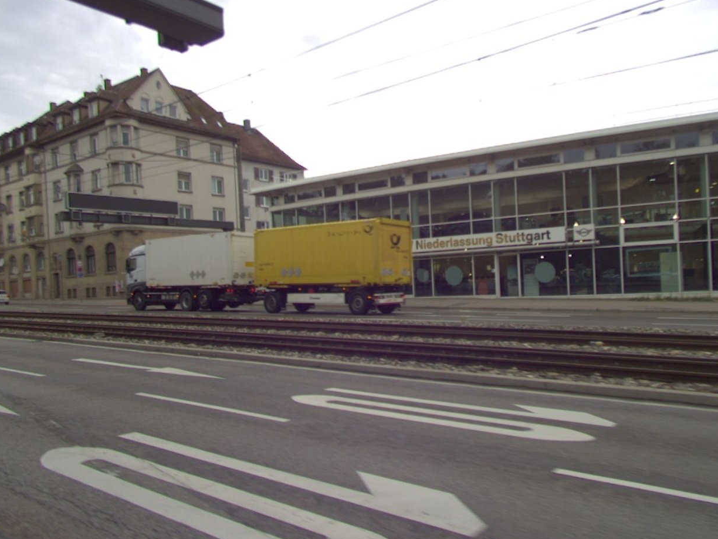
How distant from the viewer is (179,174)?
57579 mm

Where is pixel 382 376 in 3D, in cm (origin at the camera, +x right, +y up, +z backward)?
(40, -174, -974)

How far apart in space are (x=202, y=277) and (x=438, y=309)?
40.7 feet

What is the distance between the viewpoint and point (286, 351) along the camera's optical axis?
41.8 feet

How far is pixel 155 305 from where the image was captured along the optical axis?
33.3 m

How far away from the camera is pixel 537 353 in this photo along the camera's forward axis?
10.8m

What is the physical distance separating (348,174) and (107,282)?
2901 cm

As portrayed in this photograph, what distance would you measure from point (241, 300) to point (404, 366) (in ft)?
68.4

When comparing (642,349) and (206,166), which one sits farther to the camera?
(206,166)

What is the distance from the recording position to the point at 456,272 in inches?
1696

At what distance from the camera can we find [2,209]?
218 feet

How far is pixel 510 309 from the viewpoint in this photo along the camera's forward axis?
90.1 ft

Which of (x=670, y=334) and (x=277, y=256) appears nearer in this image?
(x=670, y=334)

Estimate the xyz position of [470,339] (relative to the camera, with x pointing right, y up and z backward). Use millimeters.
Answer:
(2660, -1623, -13955)

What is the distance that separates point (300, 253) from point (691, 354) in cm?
1805

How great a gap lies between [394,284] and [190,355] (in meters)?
11.7

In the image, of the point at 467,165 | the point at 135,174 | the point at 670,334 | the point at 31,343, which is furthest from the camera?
the point at 135,174

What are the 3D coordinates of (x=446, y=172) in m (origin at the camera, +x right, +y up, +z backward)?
(5.12, 5.57, -34.60)

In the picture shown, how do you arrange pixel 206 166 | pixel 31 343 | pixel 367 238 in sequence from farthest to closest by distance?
pixel 206 166 > pixel 367 238 > pixel 31 343

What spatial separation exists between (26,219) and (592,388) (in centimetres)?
6704

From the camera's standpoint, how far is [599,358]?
10.1m

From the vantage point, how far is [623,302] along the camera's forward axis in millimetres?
29033
